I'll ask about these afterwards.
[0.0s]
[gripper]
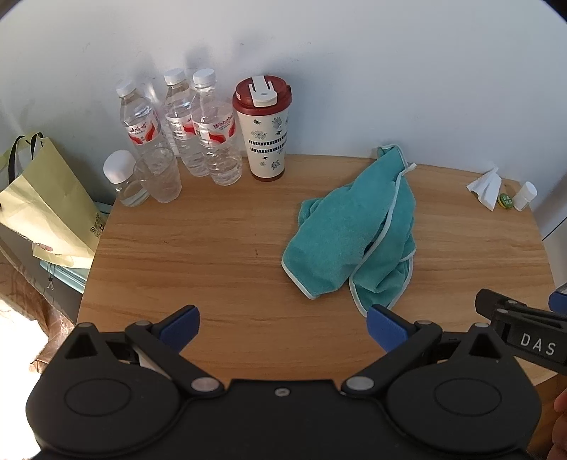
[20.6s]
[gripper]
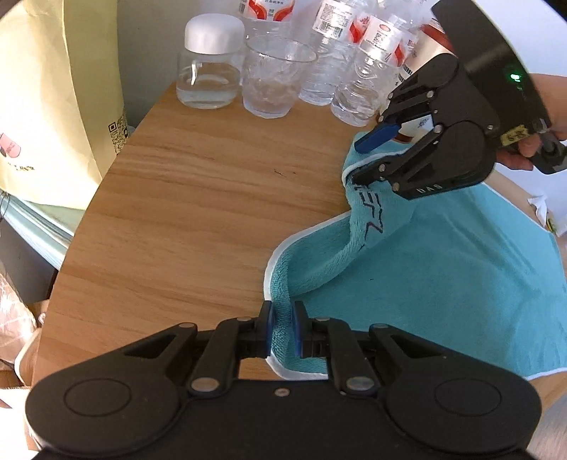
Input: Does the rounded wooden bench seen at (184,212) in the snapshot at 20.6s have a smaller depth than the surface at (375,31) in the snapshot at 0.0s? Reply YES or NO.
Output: YES
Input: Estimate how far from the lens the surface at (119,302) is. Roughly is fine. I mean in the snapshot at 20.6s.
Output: 0.16 m
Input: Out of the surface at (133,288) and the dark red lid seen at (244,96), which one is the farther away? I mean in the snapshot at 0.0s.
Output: The surface at (133,288)
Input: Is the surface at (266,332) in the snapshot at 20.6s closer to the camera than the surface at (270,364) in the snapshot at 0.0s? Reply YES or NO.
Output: YES
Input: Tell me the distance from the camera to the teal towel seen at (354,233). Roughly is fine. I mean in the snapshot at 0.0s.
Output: 0.36 m
